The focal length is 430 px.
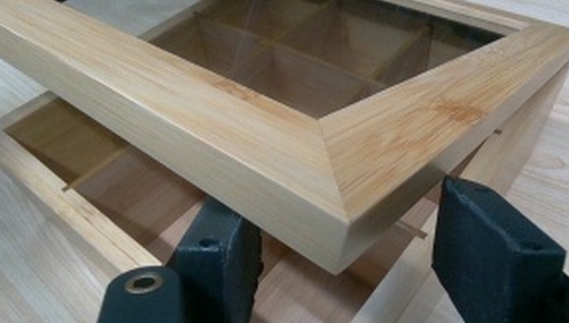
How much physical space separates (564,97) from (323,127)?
29.5cm

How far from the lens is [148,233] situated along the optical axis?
0.247m

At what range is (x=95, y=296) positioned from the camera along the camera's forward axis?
0.240 meters

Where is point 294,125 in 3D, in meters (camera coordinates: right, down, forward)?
(0.002, -0.008, 0.093)

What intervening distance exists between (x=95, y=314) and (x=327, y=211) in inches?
8.22

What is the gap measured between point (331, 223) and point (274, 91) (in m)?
0.213

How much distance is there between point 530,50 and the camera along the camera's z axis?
194 millimetres

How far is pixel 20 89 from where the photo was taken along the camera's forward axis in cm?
39.6

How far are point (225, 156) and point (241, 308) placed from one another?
0.094 ft

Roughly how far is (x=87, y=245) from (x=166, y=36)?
14.5 centimetres

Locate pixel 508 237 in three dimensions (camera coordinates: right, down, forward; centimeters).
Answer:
(3.8, 1.3, 6.9)

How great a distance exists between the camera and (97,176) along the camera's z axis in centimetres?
20.5

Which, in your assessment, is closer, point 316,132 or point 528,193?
point 316,132

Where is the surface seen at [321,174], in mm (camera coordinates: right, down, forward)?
(7, 2, 80)

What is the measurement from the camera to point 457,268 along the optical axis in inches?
3.33

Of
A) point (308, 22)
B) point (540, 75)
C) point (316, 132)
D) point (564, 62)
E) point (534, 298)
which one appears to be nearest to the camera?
point (534, 298)

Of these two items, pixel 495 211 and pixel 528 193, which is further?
pixel 528 193

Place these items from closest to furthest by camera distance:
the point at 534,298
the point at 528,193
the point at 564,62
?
the point at 534,298 → the point at 564,62 → the point at 528,193

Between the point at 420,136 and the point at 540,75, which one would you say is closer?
the point at 420,136

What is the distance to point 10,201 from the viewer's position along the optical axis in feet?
0.983

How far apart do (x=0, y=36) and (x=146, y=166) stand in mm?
101

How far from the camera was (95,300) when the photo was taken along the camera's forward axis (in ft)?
0.782

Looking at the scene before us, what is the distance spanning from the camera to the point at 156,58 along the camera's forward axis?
0.120m
